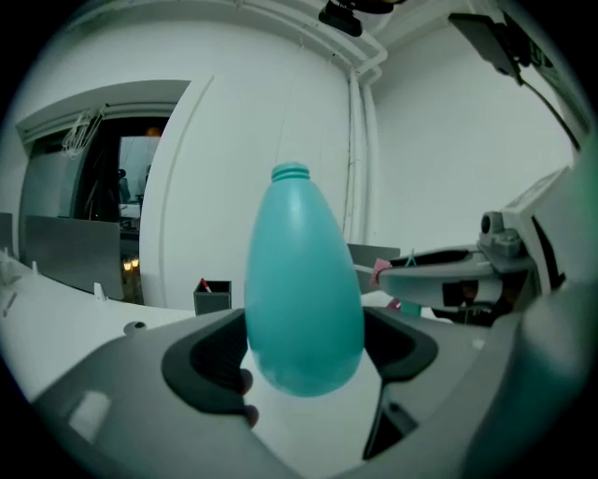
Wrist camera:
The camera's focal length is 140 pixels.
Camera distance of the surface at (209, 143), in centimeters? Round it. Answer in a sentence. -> Measured from the camera, the surface at (209, 143) is 50 centimeters away.
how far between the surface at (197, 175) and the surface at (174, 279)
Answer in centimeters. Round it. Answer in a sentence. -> The vector from the surface at (197, 175) to the surface at (174, 279) has a length of 46 centimeters.
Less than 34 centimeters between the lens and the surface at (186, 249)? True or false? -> False
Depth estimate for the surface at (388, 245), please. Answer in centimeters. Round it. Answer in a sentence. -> Seen from the camera, the surface at (388, 245) lies at a depth of 87 centimeters.
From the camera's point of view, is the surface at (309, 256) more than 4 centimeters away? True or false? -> True
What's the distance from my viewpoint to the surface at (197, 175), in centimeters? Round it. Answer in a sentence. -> From where the picture was taken, the surface at (197, 175) is about 49 centimeters away.
